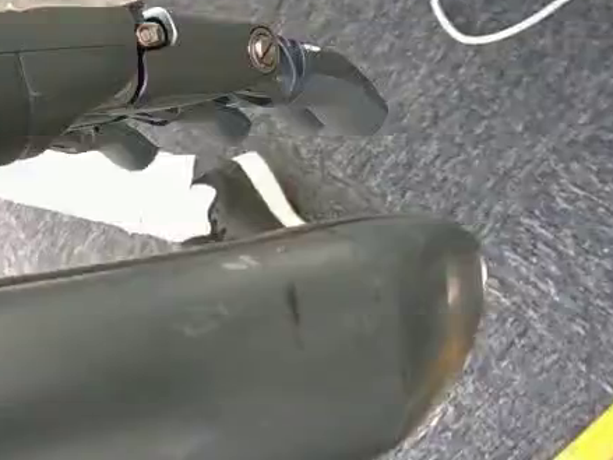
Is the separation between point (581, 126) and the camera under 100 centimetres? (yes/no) yes
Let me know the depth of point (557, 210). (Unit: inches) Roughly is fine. approx. 27 inches
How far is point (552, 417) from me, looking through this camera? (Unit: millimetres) approx. 632 millimetres
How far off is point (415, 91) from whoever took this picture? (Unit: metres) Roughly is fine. approx. 0.82 metres
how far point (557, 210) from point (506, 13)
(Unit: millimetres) approx. 256 millimetres
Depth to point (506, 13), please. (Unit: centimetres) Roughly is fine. approx. 79 centimetres
